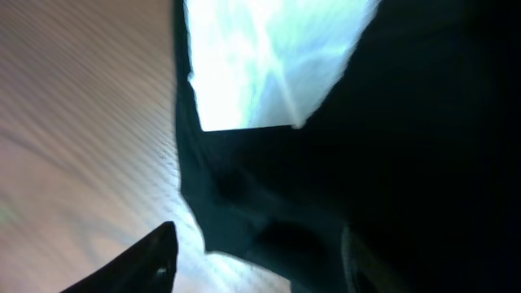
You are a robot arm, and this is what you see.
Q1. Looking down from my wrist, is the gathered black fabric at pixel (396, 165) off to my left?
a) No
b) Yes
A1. a)

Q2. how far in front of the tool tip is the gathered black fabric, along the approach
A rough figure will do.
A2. 0.03 m

